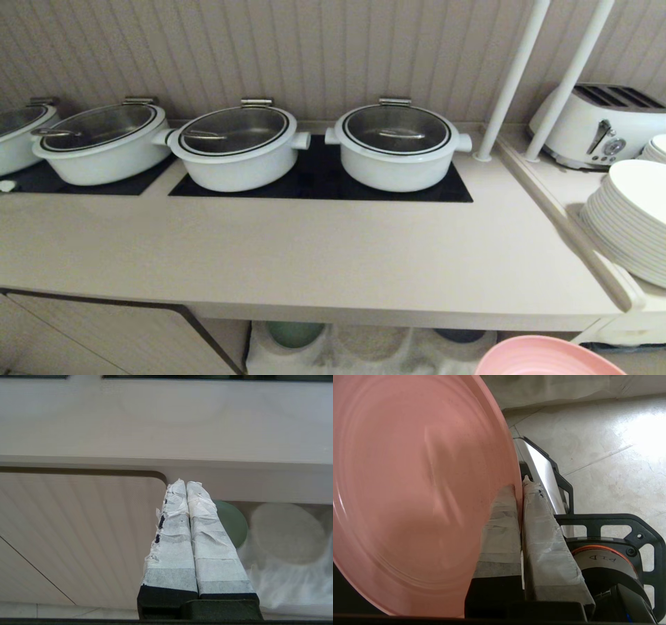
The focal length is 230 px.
Quick one: depth of the green plate near 232,522? (Unit: inches)
Answer: 30.0
Estimate how far from the lens the spot at pixel 110,495 is. (Unit: inches)
Answer: 15.1
Looking at this photo, what's the depth of the spot at pixel 145,399? (Unit: inches)
Answer: 17.3
what depth is the spot at pixel 143,427 at
(Unit: inches)
Answer: 15.0
The spot at pixel 195,427 nearer to the lens than the spot at pixel 35,604? Reply YES or NO.
Answer: YES
